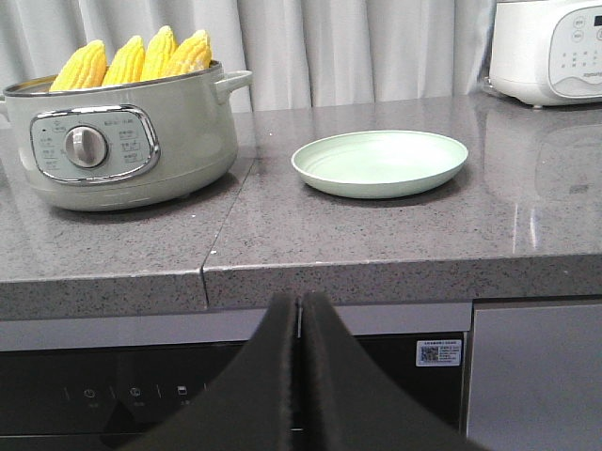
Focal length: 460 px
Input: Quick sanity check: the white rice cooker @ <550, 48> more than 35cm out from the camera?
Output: yes
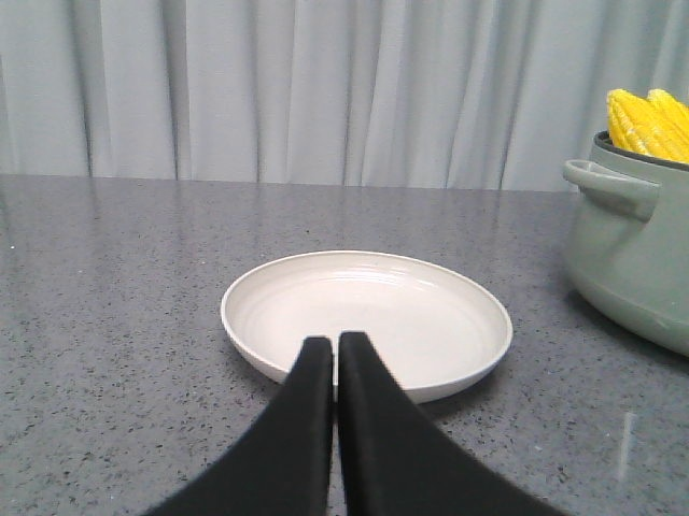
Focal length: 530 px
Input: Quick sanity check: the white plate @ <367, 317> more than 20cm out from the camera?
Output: yes
